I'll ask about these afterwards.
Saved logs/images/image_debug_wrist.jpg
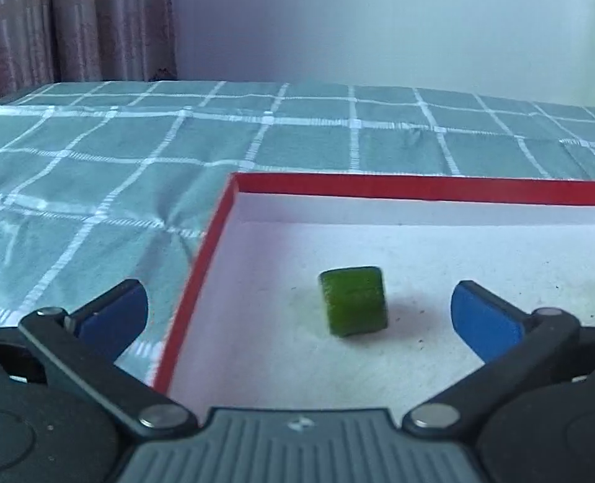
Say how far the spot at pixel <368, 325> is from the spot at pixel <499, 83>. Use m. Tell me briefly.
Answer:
1.002m or so.
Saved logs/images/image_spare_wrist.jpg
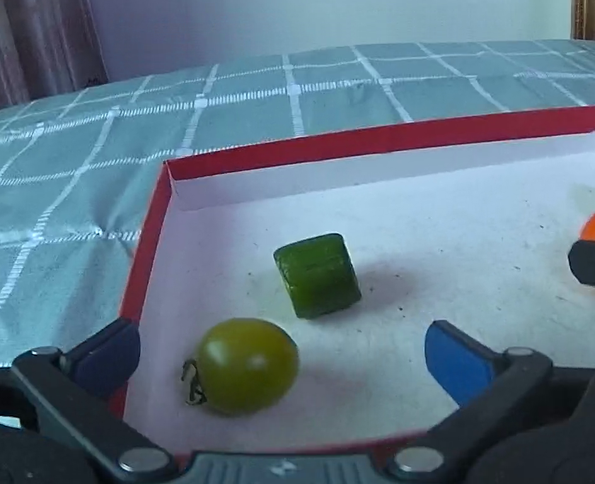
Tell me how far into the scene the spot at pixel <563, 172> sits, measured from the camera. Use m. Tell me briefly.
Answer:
Depth: 0.270m.
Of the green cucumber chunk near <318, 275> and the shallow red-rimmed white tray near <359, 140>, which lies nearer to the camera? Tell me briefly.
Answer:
Pretty sure it's the green cucumber chunk.
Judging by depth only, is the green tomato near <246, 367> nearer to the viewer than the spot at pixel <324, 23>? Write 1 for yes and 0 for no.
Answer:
1
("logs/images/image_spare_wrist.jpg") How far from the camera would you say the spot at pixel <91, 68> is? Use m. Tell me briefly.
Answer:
Approximately 1.170m.
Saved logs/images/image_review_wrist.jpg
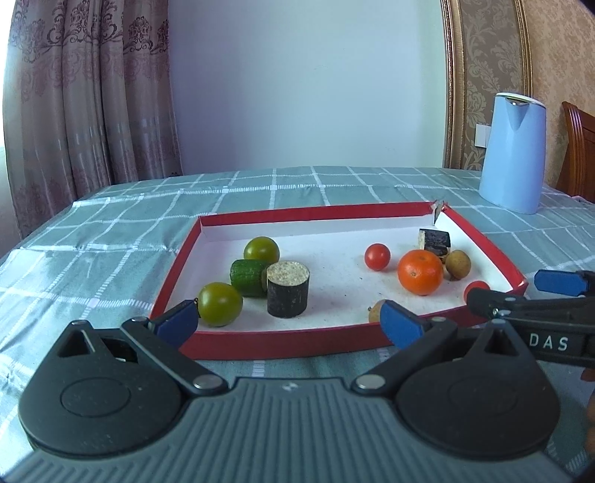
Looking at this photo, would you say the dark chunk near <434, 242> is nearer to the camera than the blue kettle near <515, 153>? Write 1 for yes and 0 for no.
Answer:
1
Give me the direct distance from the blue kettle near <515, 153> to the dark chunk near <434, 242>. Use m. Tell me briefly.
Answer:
Around 0.351m, point to point.
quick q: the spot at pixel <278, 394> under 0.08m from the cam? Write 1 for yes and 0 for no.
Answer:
1
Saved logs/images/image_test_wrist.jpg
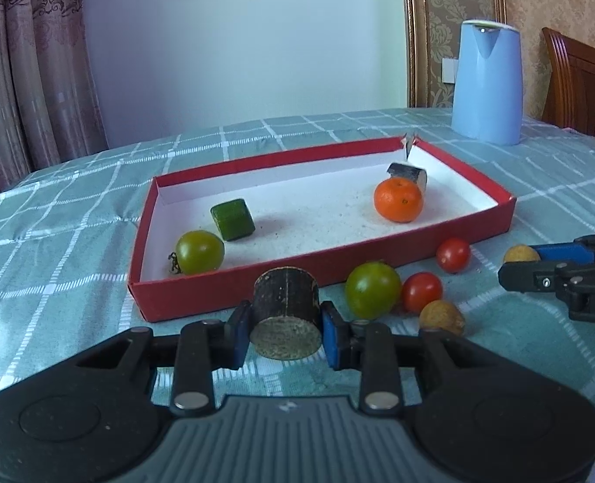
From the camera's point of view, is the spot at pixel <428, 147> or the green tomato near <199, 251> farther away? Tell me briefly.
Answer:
The spot at pixel <428, 147> is the more distant one.
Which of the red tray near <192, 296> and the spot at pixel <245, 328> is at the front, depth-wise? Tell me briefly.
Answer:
The spot at pixel <245, 328>, by the look of it.
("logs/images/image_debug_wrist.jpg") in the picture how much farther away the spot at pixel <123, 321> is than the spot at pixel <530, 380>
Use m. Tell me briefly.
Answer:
Roughly 0.047m.
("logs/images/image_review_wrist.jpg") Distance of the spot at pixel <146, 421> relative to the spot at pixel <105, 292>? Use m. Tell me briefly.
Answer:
It comes to 0.262m.
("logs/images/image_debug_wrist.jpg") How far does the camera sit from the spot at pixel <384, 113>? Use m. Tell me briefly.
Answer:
Close to 0.509m.
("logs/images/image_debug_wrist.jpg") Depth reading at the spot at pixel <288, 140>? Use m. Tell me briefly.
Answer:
Looks like 0.433m.
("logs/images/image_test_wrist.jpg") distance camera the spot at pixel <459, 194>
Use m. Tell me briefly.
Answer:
Close to 0.320m.
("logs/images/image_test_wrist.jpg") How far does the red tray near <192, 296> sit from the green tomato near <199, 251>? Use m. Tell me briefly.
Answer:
It comes to 0.037m.
